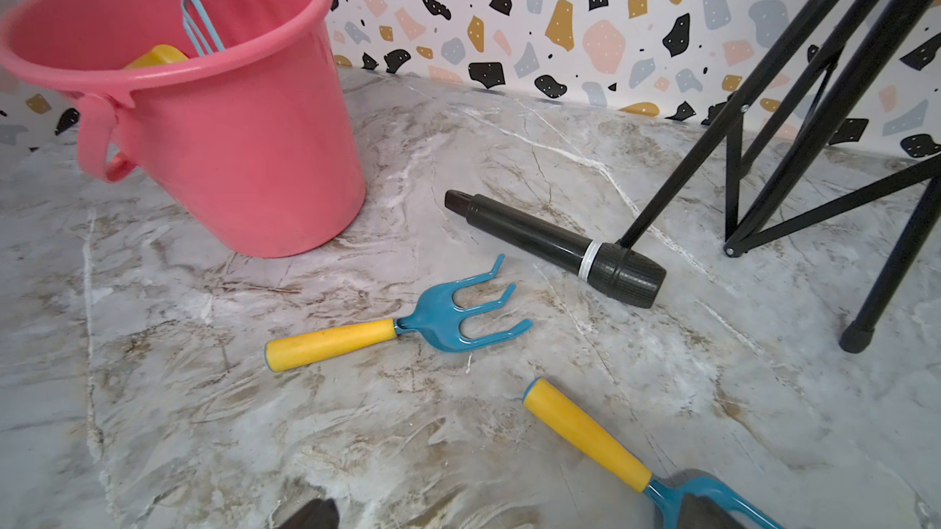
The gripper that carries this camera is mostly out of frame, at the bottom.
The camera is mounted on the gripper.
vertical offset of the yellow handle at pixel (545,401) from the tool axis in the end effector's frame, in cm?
down 9.2
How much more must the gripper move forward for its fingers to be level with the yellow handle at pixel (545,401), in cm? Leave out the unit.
15.2
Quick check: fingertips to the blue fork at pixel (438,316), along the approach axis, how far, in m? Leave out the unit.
0.225
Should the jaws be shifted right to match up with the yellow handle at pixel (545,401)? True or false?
true
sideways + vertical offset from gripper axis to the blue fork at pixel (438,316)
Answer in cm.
left 6.8, down 6.3
